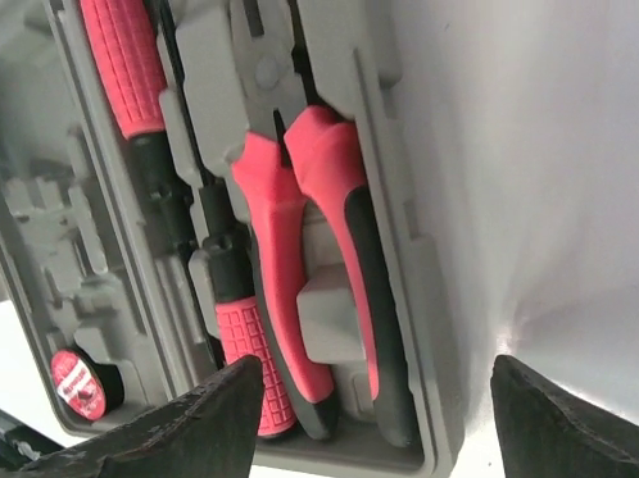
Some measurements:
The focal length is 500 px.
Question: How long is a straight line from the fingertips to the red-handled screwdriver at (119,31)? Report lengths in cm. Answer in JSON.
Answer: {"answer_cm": 14.3}

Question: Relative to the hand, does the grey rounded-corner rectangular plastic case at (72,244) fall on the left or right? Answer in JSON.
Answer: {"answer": "left"}

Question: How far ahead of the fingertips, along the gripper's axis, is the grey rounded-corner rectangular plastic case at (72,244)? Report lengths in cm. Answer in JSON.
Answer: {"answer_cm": 9.1}

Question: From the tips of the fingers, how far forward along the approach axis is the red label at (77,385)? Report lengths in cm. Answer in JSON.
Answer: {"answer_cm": 5.7}

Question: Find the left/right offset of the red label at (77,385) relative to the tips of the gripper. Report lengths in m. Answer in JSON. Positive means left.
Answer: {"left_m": 0.163}

